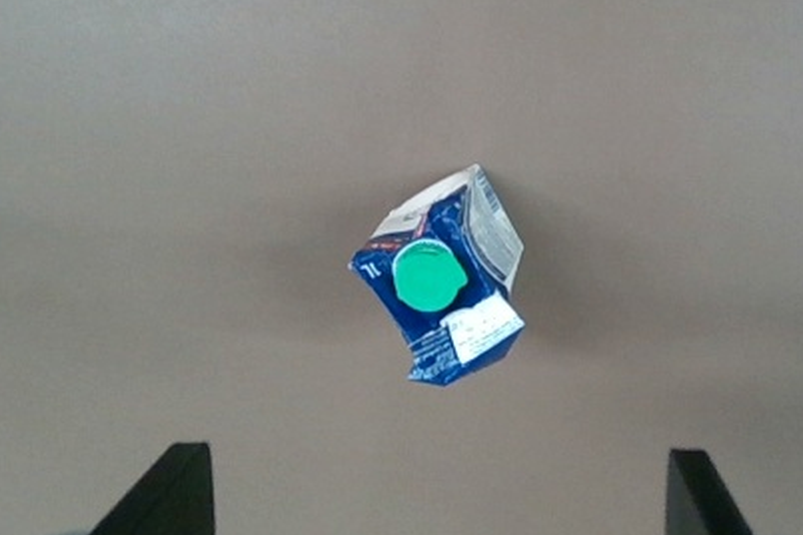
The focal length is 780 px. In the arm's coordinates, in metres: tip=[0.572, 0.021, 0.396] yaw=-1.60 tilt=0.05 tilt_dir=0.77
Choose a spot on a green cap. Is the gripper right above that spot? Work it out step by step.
Green cap: pixel (428, 274)
Going straight down, the gripper lands at: (488, 272)
Gap right in the picture ~ -0.028 m
Gap up in the picture ~ 0.001 m
Picture right, in the arm's axes = (cos(yaw), sin(yaw)) = (cos(-1.60), sin(-1.60)) = (-0.029, -1.000)
Picture up, in the arm's axes = (-sin(yaw), cos(yaw)) = (1.000, -0.029)
Move = gap right * picture right + gap up * picture up = -0.028 * (-0.029, -1.000) + 0.001 * (1.000, -0.029) = (0.002, 0.028) m
New position = tip + move = (0.572, 0.021) + (0.002, 0.028) = (0.574, 0.049) m
Length of the move = sqrt(0.002**2 + 0.028**2) = 0.028 m
Lined up (within 0.02 m)? 0.028 >= 0.02, so no
